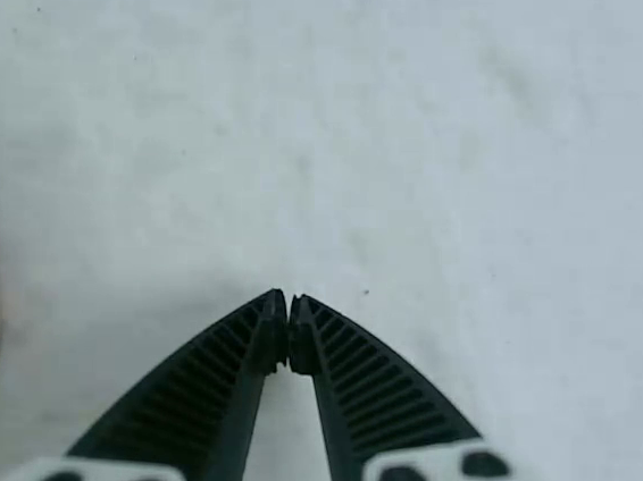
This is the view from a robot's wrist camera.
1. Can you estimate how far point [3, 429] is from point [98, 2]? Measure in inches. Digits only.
4.7
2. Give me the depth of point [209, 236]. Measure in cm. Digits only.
14.0
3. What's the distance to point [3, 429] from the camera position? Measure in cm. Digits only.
13.5
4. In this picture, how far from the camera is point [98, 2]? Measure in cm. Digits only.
14.7
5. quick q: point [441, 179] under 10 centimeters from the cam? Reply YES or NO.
NO
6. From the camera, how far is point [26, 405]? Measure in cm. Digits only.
13.6
